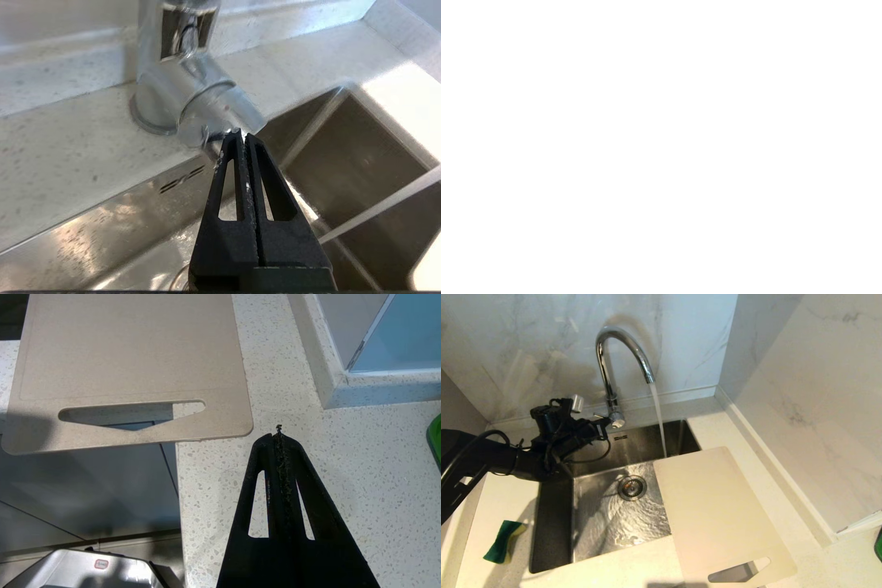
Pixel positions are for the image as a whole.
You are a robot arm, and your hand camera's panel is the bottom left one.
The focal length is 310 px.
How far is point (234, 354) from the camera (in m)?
0.369
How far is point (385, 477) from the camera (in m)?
0.340
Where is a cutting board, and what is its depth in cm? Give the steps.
Pixel: (131, 353)
Opposite edges: (15, 369), (240, 351)
Span in pixels = √((240 − 15)² + (369 − 351)²) = 226 px
True span ≈ 24.6 cm
Depth = focal length × true span / span in pixels = 310 × 24.6 / 226 = 33.7 cm
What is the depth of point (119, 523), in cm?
87.7
